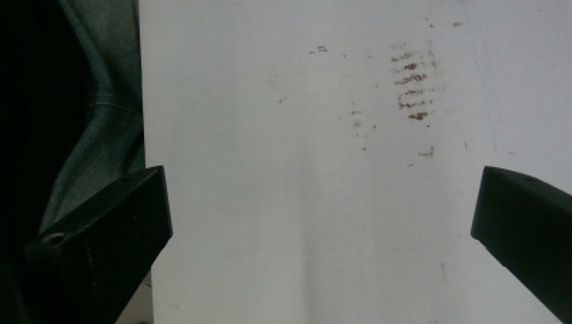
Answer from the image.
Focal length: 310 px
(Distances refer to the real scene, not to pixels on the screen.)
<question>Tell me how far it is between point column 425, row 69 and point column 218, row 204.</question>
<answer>Best guess: 21.4 centimetres.</answer>
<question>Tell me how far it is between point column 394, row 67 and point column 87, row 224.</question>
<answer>Best guess: 26.6 centimetres.</answer>
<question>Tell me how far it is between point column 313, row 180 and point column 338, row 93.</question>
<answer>Best guess: 7.9 centimetres.</answer>
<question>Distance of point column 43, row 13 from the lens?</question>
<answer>Roughly 34.7 centimetres.</answer>
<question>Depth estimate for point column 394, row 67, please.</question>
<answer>Around 27.1 centimetres.</answer>
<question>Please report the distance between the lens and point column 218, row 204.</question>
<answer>Looks like 25.8 centimetres.</answer>
